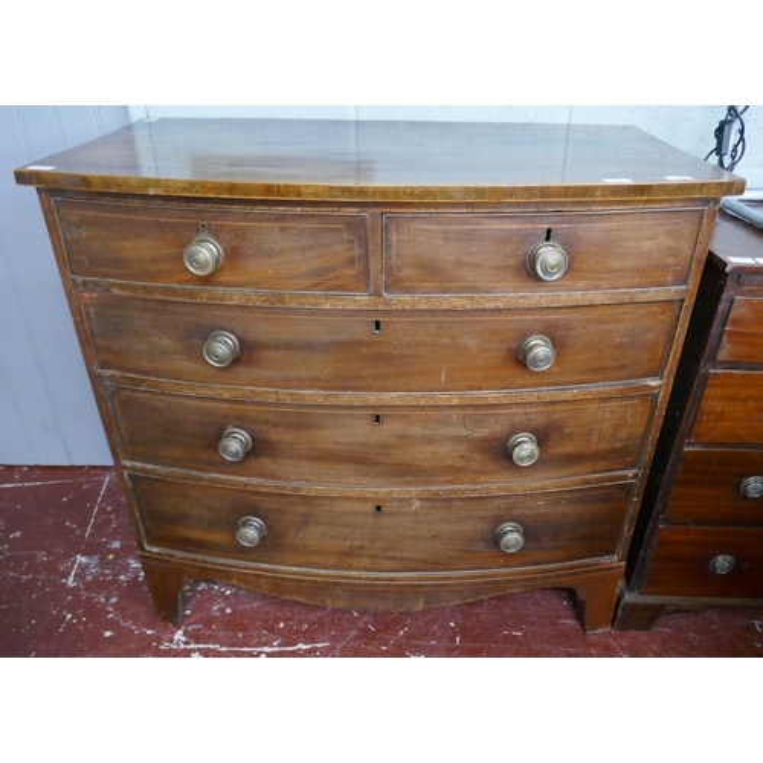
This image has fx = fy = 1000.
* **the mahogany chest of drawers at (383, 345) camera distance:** 1.57 m.
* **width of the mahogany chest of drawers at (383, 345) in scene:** 0.96 m.
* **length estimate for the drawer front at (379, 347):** 0.91 m.
